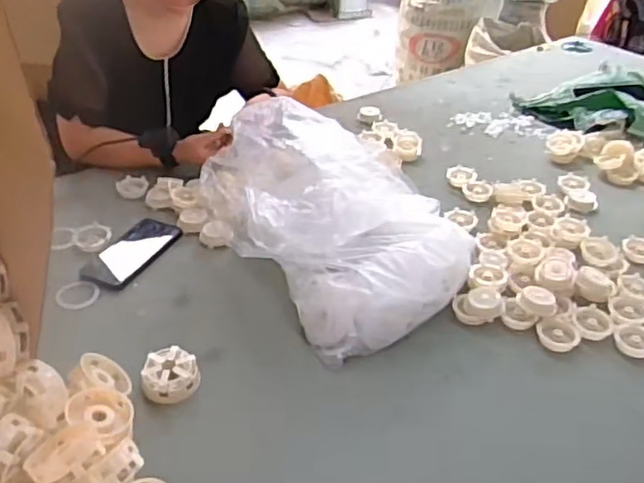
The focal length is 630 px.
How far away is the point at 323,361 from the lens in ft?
2.63

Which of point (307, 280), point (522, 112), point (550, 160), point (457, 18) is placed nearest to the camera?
point (307, 280)

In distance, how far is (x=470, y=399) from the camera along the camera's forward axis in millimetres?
749

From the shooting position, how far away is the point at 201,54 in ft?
4.30

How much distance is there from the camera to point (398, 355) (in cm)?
81.0

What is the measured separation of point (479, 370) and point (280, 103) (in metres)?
0.53

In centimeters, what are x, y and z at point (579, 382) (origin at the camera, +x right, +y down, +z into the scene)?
(32.5, 17.7, 79.1)

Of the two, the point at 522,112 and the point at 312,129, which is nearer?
the point at 312,129

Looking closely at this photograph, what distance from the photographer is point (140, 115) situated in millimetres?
1276

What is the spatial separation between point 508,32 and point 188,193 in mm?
1963

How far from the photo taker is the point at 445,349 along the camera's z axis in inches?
32.18

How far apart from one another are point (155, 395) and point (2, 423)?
0.19 metres

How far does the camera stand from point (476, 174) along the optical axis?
118.2 cm

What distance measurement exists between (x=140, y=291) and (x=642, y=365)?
2.253ft

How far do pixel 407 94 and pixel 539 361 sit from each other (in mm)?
897

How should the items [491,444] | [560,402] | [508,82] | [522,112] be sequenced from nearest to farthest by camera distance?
[491,444], [560,402], [522,112], [508,82]

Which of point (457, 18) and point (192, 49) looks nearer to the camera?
point (192, 49)

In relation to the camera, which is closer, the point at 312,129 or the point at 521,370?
the point at 521,370

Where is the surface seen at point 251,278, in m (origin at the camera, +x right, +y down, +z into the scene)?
(-0.105, 0.055, 0.936)

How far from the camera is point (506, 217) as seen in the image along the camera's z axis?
3.392 feet

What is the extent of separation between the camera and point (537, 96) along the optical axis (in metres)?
1.44

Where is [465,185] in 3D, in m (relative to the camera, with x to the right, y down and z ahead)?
(0.264, -0.102, 1.153)

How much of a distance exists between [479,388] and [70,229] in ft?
2.15
